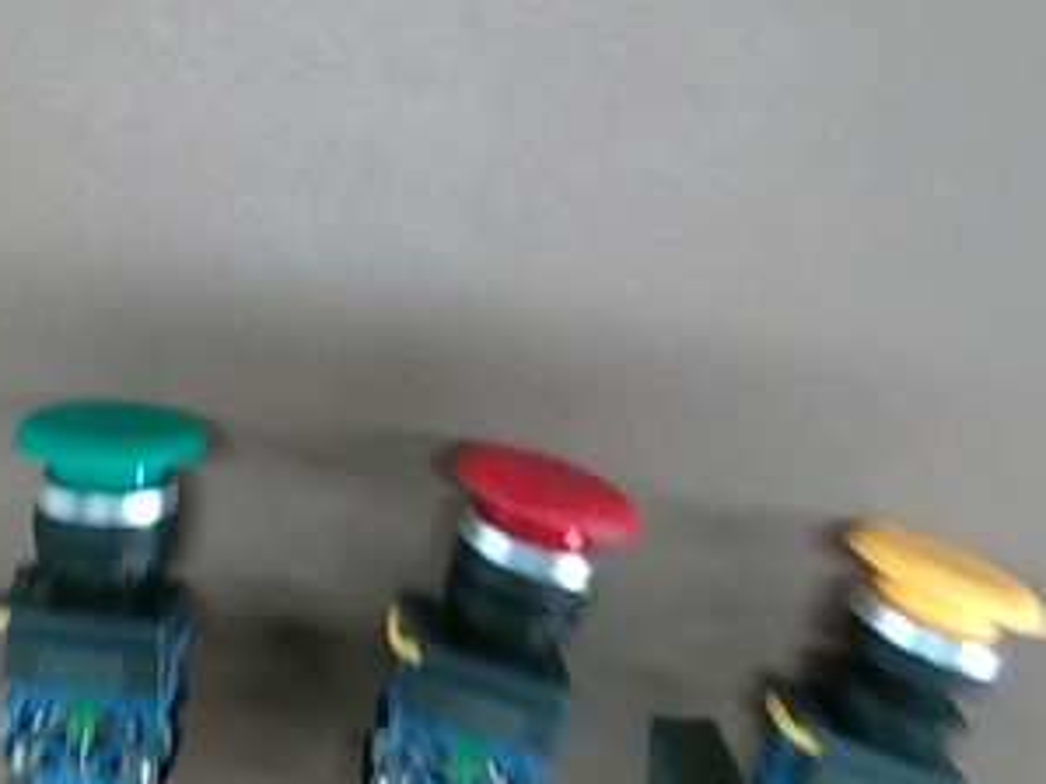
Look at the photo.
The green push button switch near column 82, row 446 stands 3.2 cm high.
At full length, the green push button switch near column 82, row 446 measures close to 3.6 cm.
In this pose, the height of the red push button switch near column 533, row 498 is 3.0 cm.
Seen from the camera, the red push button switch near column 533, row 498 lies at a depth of 26.8 cm.
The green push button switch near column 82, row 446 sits 26.5 cm from the camera.
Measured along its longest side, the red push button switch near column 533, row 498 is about 3.8 cm.
